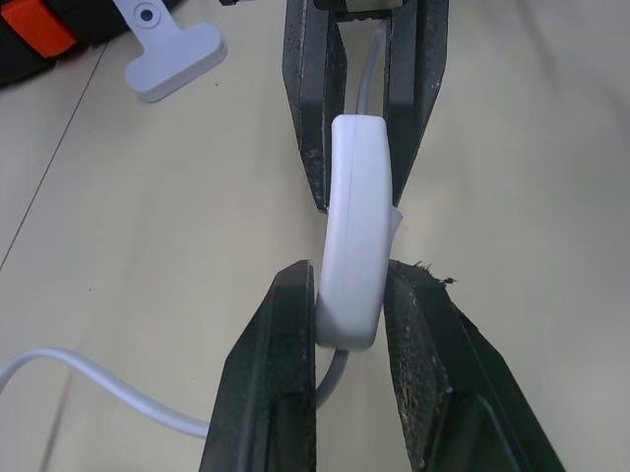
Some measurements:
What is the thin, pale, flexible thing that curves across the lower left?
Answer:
A cord
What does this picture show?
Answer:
Black gripper fingers surround a white, elongated piece with a cord coming from it, above a pale surface.
Please report the distance between the lens and the point at column 355, row 237. Reply in plain English.
Answer:
The point at column 355, row 237 lies at roughly 8.1 centimeters from the camera.
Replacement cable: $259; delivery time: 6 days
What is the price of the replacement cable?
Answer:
The replacement cable costs $259.
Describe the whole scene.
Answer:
Two pairs of black gripper fingers, one reaching in from the top and one from the bottom, are around a white, elongated piece with a pale cord. Below them is a light, plain surface. At the upper left are a pale lavender clip-like object and part of something black and orange.
